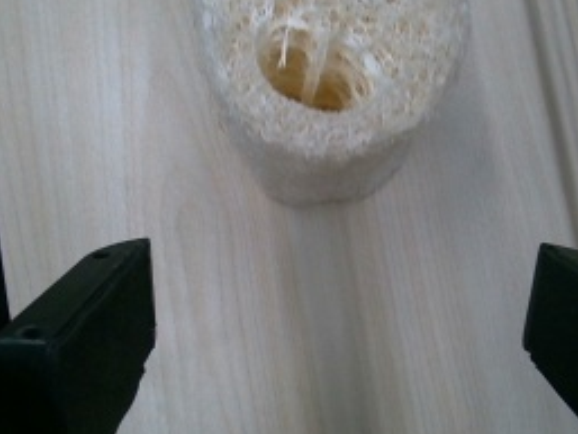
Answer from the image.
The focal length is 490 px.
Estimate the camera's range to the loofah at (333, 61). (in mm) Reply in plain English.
From the look of it, the loofah at (333, 61) is 104 millimetres from the camera.
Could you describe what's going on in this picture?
A pale, fibrous loofah-like cylinder with a hole in its end rests on a light wood-grain surface, partly cut off by the top of the frame. Two black gripper fingers reach in from the lower left and right edges. The view is slightly blurry and looks down at the surface.
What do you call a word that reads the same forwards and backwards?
A word that reads the same in both directions is called a palindrome.
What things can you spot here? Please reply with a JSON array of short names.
["fibrous loofah", "light wood-grain surface", "left gripper finger", "right gripper finger"]
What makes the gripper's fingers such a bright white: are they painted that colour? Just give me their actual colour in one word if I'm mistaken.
Black
